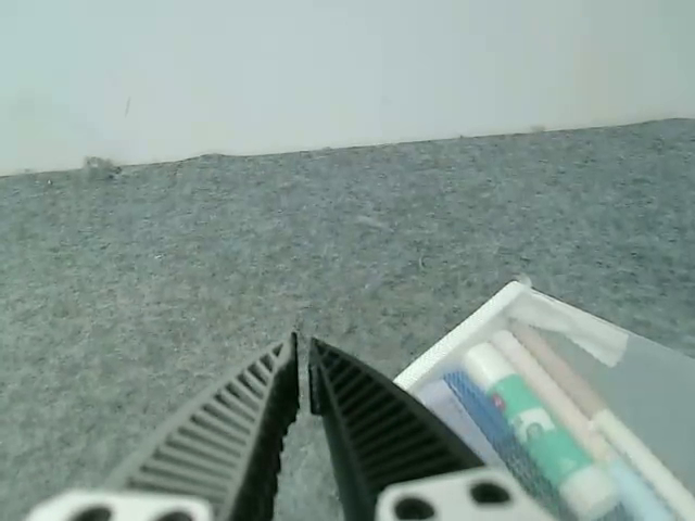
### Camera distance of the point at (645, 319)? Measure in mm.
258 mm or so.

### What's the distance to the point at (619, 390) from the camera position? Measure in mm.
Roughly 220 mm.

### which one closer to camera, the point at (666, 424) or the point at (544, 28)?
The point at (666, 424), I think.

### Determine the distance from the point at (619, 390) to the point at (645, 319). Measure in mm.
Estimated: 58 mm.

### camera to the point at (406, 43) distance pls
Measure in mm.
It's roughly 385 mm from the lens.

